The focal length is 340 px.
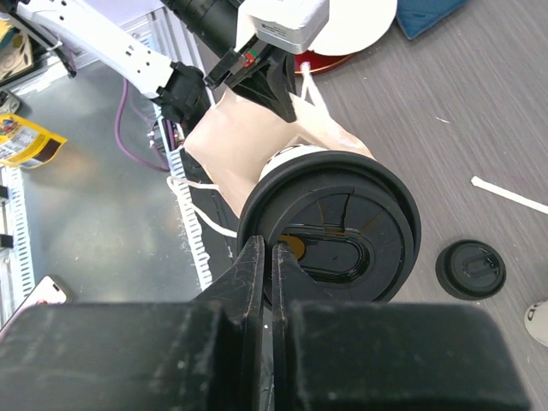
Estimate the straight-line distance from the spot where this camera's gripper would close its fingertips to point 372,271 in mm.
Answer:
49

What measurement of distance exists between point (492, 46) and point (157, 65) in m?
0.582

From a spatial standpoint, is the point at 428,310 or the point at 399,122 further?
the point at 399,122

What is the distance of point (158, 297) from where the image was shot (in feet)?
1.997

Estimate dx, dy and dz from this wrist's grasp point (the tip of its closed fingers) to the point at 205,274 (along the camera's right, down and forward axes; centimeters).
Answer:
(-12.3, 10.6, 45.3)

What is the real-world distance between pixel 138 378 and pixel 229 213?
1.953 feet

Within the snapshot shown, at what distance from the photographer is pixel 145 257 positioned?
0.632 metres

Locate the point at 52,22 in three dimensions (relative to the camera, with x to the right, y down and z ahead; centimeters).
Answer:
(-29.1, -23.9, 43.4)

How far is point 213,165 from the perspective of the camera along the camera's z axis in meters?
0.396

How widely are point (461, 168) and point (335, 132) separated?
31.0 cm

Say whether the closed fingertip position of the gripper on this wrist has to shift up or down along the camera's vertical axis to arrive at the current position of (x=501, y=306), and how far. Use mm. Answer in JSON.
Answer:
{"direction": "down", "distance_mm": 136}

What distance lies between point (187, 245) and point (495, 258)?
50.0 cm

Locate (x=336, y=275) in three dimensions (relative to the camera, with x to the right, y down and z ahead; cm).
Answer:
(2.8, 3.2, 15.5)

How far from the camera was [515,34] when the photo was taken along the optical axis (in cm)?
59.2

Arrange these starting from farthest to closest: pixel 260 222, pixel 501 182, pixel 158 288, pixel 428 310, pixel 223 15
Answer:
pixel 158 288, pixel 501 182, pixel 223 15, pixel 260 222, pixel 428 310

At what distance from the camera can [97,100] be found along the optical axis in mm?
742

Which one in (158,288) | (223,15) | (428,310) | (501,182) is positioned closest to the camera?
(428,310)

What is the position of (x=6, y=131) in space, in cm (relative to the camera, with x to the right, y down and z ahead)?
(-50.3, -13.8, 62.1)

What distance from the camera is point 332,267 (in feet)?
0.506

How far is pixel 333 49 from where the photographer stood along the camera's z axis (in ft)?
1.999

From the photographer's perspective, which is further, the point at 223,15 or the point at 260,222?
the point at 223,15

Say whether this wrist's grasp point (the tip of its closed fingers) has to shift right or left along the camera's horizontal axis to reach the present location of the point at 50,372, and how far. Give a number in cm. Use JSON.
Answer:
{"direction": "left", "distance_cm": 1.7}

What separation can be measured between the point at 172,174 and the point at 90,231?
203mm

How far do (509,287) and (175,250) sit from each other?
0.557 meters

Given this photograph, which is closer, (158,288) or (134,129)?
(158,288)

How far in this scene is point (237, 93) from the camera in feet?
1.167

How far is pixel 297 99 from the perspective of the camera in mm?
357
